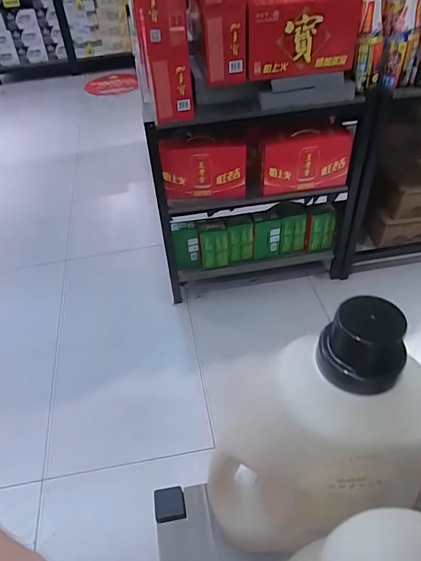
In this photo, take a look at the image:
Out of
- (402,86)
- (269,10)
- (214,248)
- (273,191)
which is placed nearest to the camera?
(269,10)

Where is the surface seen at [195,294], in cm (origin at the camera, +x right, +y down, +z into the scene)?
(-7.0, 6.4, 193.7)

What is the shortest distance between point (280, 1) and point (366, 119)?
454 millimetres

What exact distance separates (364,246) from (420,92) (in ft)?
2.50

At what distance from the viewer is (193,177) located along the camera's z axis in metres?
1.57

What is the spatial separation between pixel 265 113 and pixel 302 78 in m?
0.14

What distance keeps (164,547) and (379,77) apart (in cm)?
140.0

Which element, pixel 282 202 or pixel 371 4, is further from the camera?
pixel 282 202

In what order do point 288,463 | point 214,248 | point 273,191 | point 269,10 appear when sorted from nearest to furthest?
1. point 288,463
2. point 269,10
3. point 273,191
4. point 214,248

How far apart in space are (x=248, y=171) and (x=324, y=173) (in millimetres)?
277

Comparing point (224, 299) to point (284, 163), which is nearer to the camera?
point (284, 163)

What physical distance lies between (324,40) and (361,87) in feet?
0.63

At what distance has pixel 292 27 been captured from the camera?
120.4cm

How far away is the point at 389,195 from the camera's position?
1.93m

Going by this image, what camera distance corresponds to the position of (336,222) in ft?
5.77

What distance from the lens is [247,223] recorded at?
5.611ft

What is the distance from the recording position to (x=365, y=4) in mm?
1228

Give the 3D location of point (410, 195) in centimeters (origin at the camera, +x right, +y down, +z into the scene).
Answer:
(88.2, -37.5, 190.9)

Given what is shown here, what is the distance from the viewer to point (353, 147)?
149.4cm

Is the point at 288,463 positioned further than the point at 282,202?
No

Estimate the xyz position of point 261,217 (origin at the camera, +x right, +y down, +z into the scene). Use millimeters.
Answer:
(201, -247, 1699)

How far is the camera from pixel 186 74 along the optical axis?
127.1 cm

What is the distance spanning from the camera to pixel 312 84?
133.8 centimetres
